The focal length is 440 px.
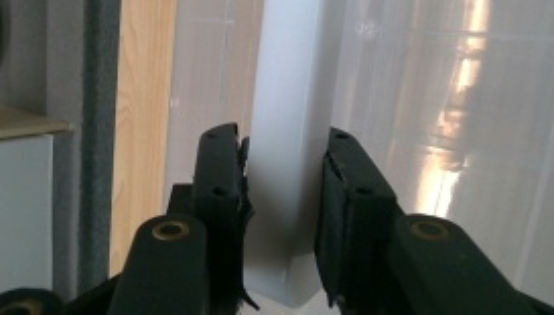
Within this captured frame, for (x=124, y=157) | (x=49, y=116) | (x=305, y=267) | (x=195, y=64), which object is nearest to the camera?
(x=305, y=267)

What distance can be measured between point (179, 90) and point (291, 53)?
33.7 cm

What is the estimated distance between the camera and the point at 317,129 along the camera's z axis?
0.301ft

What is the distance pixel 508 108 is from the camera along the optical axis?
0.927 ft

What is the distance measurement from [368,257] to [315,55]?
1.55 inches

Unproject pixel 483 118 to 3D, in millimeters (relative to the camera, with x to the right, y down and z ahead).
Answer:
(128, -25, 290)

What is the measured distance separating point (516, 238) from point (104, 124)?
1.292 meters

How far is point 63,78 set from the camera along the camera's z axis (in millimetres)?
1431

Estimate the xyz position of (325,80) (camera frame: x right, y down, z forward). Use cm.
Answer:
(1.0, -1.6, 9.0)

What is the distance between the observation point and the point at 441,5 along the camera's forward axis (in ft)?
0.952

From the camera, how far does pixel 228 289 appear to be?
8.3 cm

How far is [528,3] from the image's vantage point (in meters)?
0.268

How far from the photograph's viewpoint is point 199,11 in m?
0.383

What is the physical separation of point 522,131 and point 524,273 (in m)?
0.089

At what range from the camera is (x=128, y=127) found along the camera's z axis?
0.451 meters

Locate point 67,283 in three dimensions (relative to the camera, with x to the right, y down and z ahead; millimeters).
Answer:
(-758, 457, 1541)

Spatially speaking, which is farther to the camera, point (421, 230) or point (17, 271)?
point (17, 271)

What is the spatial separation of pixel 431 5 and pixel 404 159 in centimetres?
10.3

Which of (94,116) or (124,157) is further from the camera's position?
(94,116)

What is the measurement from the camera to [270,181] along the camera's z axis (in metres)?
0.094

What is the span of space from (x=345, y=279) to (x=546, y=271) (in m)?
0.256

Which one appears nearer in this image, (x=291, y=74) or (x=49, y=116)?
(x=291, y=74)

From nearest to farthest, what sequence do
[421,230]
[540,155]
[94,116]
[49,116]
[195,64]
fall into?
[421,230] → [540,155] → [195,64] → [94,116] → [49,116]
